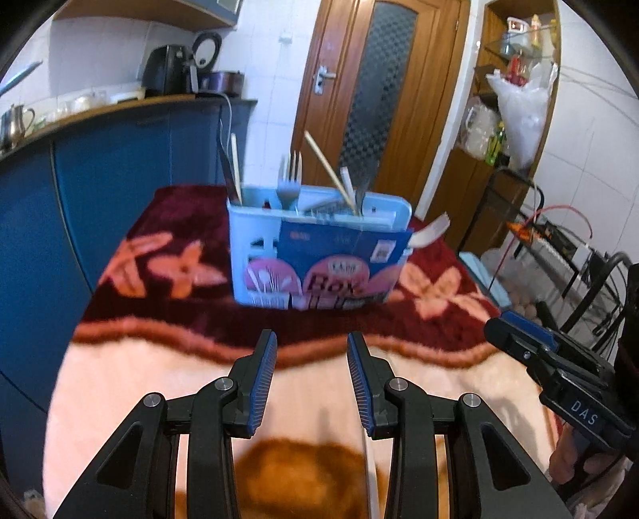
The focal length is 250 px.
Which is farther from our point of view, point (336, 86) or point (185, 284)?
point (336, 86)

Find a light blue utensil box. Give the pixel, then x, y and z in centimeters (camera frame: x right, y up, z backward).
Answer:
[315, 255], at (0.1, 1.5, -21.2)

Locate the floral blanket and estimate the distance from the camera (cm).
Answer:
[139,379], 15.7 cm

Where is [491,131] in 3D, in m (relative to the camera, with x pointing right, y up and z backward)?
(0.876, 0.698, -0.828)

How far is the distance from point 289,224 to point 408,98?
1.422m

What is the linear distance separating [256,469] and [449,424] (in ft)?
0.461

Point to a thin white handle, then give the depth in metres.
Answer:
[371,479], 0.130 metres

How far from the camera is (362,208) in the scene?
0.271m

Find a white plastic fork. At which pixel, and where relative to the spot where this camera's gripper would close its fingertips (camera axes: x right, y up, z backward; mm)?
[431, 229], offset (128, 82, -112)

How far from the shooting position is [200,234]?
0.329 metres

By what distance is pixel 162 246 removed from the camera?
0.292 m

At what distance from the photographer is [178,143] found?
722mm

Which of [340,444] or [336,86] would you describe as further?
[336,86]

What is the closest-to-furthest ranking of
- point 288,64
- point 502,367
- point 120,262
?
point 502,367 → point 120,262 → point 288,64

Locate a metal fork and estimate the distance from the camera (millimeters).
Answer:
(291,179), 245 millimeters

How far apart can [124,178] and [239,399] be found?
756 mm

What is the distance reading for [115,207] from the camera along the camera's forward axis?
51.9cm

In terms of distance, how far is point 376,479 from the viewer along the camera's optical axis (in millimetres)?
130

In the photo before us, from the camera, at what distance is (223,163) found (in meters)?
0.168

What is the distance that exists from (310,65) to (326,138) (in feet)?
1.557

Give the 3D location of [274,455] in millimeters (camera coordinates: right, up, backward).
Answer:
(-29, -131, -141)

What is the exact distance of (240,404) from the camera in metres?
0.072
